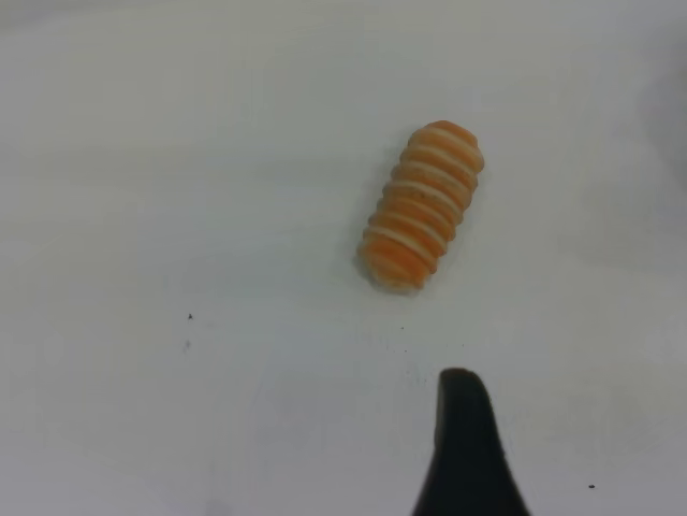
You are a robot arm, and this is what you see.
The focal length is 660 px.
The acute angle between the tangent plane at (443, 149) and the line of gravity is 79°.
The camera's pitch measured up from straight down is 26°.
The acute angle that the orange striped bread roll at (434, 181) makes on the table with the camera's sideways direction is 65°.
